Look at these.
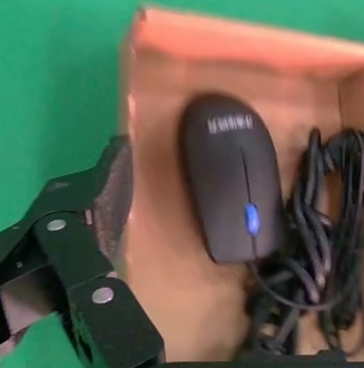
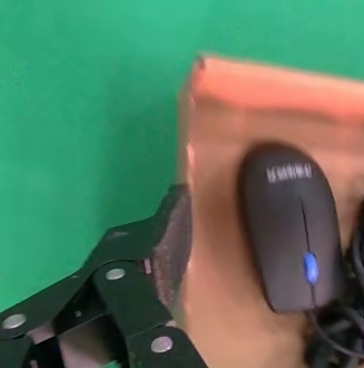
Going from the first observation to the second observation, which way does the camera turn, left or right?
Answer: Left.
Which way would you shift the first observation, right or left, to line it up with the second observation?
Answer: Right.
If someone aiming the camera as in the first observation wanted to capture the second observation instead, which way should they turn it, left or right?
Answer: Left.
